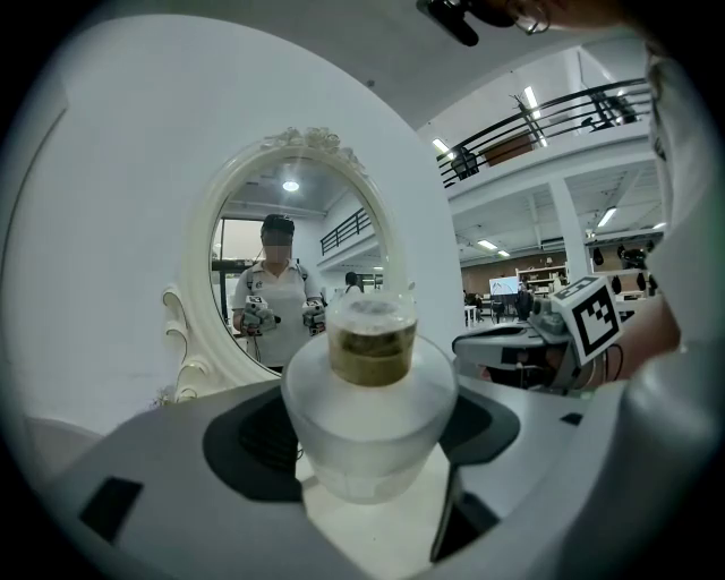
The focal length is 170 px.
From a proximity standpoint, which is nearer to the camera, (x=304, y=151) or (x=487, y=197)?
(x=304, y=151)

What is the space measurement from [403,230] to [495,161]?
2972 millimetres

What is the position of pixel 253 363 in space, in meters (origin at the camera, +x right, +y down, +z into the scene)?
(-0.206, 0.136, 0.276)

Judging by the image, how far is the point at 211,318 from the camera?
236 mm

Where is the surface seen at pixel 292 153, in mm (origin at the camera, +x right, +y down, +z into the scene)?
(-172, -339, 336)

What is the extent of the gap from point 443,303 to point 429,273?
0.15 m

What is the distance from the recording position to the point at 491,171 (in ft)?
5.85

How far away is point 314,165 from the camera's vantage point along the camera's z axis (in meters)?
0.40

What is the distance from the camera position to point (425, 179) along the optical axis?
0.74m

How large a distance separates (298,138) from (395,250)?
0.40 metres

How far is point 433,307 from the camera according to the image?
0.63 m

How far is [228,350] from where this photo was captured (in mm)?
244

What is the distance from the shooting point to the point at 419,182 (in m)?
0.69

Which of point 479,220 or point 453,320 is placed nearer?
point 453,320

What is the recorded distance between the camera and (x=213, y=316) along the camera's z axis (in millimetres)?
241

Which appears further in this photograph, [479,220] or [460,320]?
[479,220]

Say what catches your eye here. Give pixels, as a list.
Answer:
- jar (368,409)

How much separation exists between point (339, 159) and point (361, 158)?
0.12 meters
